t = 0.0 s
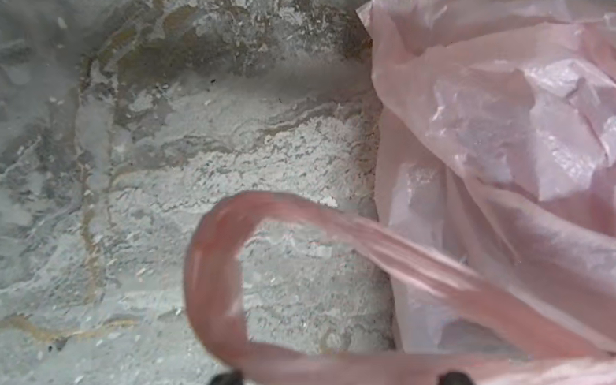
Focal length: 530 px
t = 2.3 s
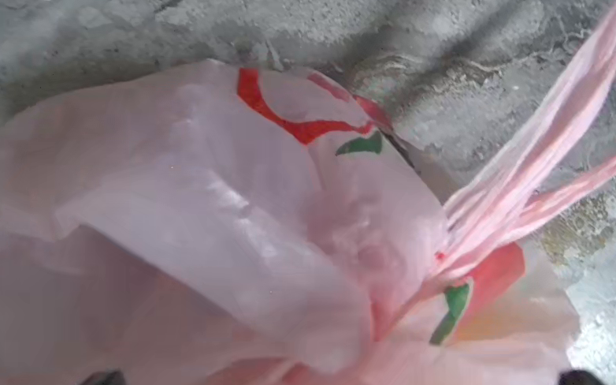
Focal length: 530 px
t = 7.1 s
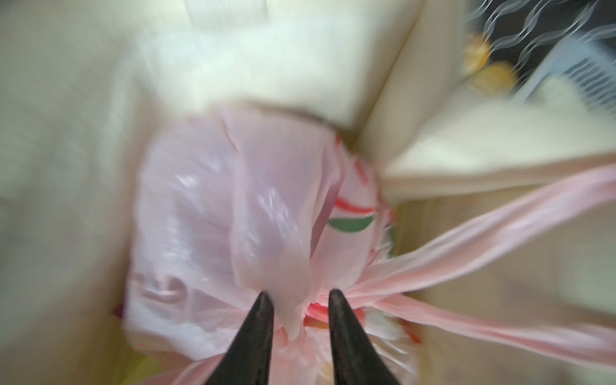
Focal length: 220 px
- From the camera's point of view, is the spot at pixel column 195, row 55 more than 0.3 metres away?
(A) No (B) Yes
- A
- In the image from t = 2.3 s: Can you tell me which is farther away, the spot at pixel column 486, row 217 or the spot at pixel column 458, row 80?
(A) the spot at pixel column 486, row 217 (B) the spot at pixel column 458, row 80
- B
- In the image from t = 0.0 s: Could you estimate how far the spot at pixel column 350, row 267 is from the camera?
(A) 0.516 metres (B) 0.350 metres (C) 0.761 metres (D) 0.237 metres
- D
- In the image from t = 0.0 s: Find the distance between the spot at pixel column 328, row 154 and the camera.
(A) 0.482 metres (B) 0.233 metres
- B
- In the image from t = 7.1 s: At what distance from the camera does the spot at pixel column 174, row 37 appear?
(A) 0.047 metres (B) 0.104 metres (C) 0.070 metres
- B
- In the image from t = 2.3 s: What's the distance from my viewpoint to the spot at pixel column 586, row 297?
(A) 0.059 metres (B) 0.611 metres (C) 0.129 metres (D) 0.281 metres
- D
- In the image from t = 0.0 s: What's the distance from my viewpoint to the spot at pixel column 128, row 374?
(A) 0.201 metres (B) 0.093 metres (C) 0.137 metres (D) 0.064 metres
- A
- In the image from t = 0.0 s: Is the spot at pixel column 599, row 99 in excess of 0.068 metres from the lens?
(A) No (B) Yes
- B
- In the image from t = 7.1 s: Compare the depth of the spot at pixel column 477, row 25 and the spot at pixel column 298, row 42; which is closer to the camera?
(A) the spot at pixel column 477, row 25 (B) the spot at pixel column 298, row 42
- B
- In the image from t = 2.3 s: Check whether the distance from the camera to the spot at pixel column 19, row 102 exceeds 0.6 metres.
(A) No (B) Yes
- A
